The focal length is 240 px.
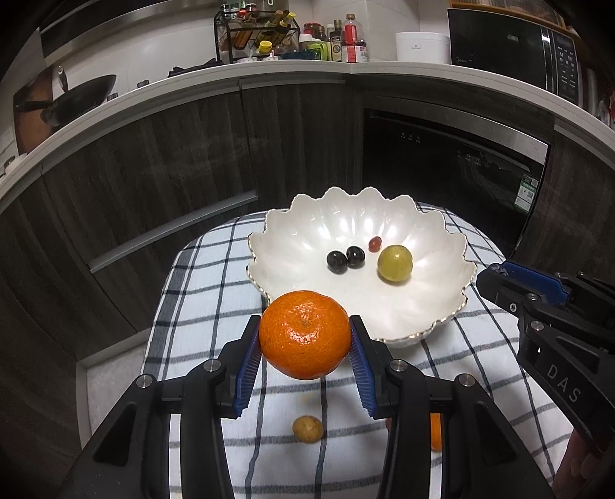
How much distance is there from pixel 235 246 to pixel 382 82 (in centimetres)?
65.4

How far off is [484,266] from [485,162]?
0.30 metres

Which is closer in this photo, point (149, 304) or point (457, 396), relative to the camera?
point (457, 396)

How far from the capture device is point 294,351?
0.09 m

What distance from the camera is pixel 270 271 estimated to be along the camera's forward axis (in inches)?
11.58

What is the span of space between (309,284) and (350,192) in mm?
698

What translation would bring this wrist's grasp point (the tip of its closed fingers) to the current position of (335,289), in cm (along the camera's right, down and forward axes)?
(4.0, 0.2, 17.2)

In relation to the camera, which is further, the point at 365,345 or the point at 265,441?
the point at 265,441

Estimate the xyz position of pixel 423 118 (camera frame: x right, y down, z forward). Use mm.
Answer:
(325, -394, 501)

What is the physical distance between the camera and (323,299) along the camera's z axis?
112 millimetres

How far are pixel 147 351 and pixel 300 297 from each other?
9.75 inches

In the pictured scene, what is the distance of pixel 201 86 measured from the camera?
429 millimetres

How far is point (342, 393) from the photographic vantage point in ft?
0.67

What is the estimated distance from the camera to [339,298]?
0.29 meters

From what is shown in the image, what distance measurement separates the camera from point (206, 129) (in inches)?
19.97

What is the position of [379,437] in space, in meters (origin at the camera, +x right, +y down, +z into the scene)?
(0.068, 0.161, 0.163)

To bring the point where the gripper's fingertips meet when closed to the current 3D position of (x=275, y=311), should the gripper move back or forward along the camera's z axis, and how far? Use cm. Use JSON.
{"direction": "back", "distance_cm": 2.5}

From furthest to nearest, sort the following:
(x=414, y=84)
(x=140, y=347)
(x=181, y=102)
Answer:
(x=140, y=347), (x=414, y=84), (x=181, y=102)

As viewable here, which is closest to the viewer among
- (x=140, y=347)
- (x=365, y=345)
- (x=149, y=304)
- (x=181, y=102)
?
(x=365, y=345)

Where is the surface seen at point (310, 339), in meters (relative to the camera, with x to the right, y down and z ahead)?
(0.002, 0.033, 0.095)

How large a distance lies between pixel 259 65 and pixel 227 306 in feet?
1.94

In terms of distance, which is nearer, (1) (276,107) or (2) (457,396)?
(2) (457,396)

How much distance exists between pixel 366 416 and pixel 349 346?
0.14m

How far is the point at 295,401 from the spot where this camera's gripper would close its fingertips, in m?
0.12

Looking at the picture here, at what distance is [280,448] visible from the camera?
16.3 cm

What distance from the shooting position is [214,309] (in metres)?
0.29

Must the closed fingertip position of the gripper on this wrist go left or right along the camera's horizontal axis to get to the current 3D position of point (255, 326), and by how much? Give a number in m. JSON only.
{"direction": "left", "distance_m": 0.023}
